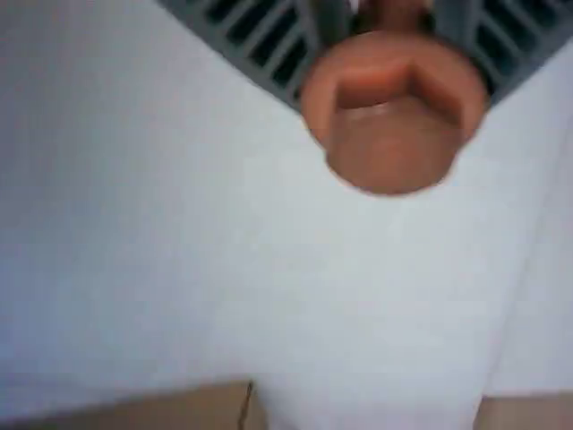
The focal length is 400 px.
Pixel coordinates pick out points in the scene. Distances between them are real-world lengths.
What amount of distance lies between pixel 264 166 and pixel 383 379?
0.590ft

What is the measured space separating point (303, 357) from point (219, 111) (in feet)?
0.622

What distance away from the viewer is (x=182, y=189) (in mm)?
296

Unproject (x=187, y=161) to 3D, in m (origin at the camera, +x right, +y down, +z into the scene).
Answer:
(-0.072, -0.039, 0.294)

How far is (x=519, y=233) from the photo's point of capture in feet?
0.995

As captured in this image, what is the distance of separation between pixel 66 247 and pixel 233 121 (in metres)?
0.153

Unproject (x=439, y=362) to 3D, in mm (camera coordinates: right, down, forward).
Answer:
(113, 108, 299)

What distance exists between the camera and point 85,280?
300 millimetres

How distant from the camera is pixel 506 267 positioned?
0.994 ft

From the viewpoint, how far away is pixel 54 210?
0.292 m

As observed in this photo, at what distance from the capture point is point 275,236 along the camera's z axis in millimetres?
298

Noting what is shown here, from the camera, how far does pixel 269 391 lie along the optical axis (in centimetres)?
29.9

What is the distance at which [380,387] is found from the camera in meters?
0.299

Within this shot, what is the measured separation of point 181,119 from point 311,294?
0.158 m

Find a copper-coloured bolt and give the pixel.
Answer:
(394, 117)
